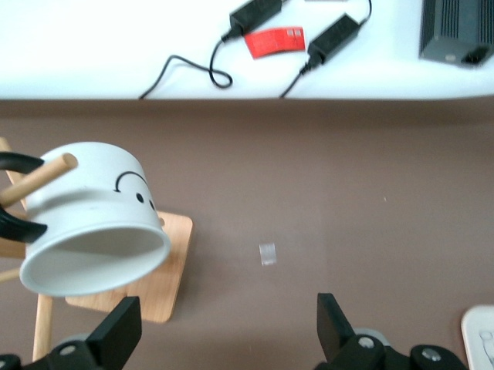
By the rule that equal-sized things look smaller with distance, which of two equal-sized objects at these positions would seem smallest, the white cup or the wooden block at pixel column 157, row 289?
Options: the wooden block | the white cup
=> the wooden block
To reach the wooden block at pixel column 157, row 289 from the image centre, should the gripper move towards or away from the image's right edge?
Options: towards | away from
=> away from
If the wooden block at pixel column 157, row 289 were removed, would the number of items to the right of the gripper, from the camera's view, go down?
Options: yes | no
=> no
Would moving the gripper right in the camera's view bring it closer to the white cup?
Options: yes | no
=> no
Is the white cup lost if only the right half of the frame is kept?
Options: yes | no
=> yes
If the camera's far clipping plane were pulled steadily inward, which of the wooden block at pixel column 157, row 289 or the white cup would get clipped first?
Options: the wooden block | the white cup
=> the wooden block
